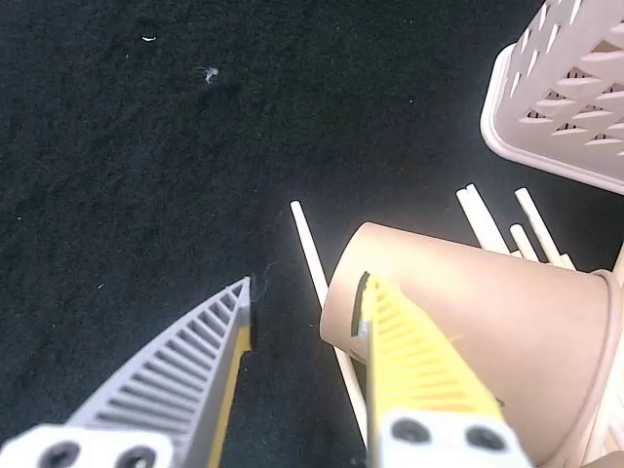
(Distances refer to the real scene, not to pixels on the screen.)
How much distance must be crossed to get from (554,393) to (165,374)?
11.1 centimetres

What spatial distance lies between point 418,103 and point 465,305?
0.421 ft

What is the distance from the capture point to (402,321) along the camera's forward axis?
11.3 centimetres

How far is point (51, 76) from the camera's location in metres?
0.24

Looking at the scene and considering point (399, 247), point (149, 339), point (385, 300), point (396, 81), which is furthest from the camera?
point (396, 81)

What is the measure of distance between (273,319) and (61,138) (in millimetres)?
143

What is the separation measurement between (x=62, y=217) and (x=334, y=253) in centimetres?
13.3

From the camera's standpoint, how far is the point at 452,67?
24.2 centimetres

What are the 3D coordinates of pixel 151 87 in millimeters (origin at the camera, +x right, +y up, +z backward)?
(-80, 75, -238)

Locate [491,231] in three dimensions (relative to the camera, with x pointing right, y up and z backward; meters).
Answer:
(0.092, -0.002, -0.215)

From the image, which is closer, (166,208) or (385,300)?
(385,300)

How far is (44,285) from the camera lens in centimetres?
20.7

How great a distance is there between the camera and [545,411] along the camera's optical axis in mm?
131

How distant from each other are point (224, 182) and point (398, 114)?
0.321ft

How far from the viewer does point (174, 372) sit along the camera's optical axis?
91mm

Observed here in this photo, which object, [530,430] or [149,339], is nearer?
[530,430]

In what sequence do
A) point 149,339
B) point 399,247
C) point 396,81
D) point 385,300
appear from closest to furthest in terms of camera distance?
1. point 385,300
2. point 399,247
3. point 149,339
4. point 396,81

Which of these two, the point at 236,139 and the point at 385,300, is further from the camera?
the point at 236,139

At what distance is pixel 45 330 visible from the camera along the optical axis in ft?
0.66

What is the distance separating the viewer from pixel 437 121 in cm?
23.3

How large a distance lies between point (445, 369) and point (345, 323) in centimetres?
7.2

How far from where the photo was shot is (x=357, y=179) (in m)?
0.22

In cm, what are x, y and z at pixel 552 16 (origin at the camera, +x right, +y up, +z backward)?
(10.5, 8.8, -18.5)
